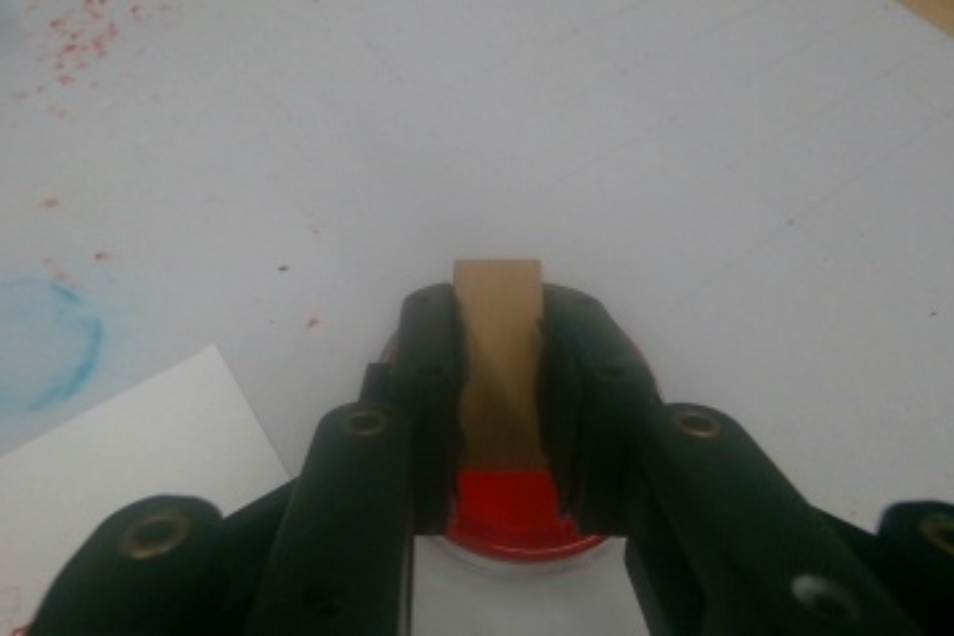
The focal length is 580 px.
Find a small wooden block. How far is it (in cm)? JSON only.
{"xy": [499, 284], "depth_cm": 10.5}
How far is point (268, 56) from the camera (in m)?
0.23
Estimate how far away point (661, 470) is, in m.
0.07
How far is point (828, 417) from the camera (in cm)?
17.2
